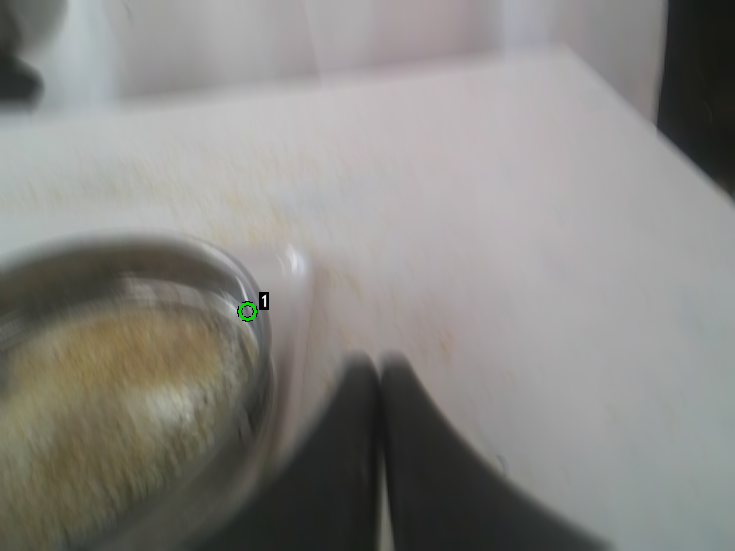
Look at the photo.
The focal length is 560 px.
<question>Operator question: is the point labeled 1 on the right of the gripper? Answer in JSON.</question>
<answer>{"result": false}</answer>
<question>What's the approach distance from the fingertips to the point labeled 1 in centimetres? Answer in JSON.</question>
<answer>{"result_cm": 20.0}</answer>
